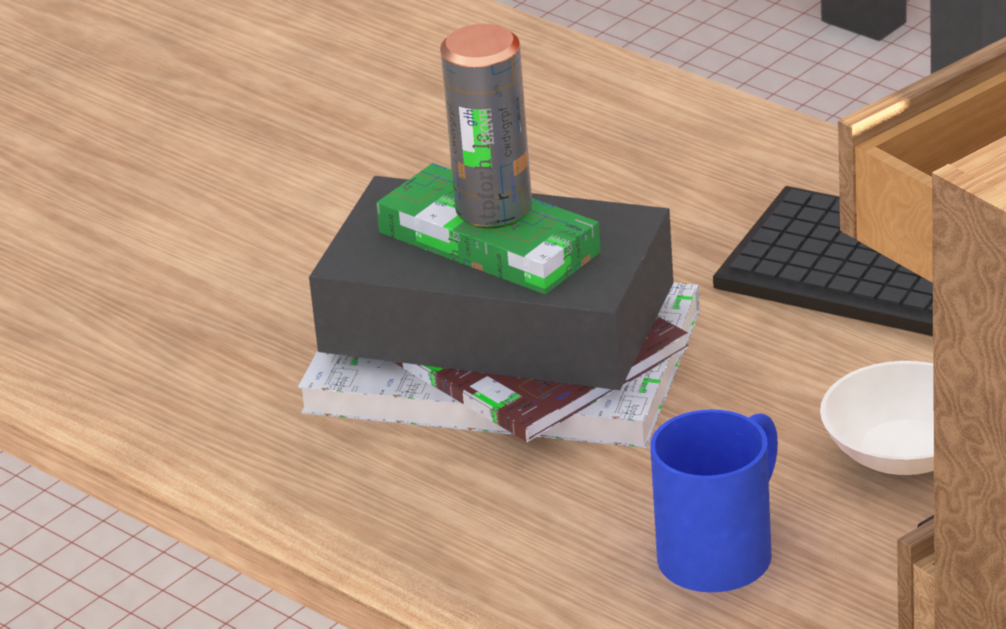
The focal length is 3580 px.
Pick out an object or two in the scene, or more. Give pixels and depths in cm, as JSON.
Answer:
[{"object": "box", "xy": [490, 312], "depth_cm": 241.5}, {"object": "can", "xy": [486, 125], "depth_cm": 238.1}]

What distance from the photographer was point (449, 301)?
2.42 metres

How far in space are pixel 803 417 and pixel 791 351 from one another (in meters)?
0.08

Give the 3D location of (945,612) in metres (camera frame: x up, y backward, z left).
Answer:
(-0.177, -2.127, -0.263)

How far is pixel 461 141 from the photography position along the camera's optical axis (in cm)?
239.5

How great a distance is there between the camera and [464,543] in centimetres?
234.7

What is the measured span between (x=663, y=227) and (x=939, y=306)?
49.0 cm

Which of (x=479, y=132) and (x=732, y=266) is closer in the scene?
(x=479, y=132)

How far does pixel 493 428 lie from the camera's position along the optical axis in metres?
2.45

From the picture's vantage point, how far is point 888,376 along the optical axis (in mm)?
2424

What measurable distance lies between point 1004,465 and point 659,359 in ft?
1.57

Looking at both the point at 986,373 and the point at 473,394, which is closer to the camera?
the point at 986,373

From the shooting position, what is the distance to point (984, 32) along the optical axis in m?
3.77

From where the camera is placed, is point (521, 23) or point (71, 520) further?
point (71, 520)

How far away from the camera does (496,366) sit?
8.003 ft

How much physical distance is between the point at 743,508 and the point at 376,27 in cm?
80.6

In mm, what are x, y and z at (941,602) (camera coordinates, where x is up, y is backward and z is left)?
(-171, -2127, -261)

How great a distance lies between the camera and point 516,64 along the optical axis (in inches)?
93.38
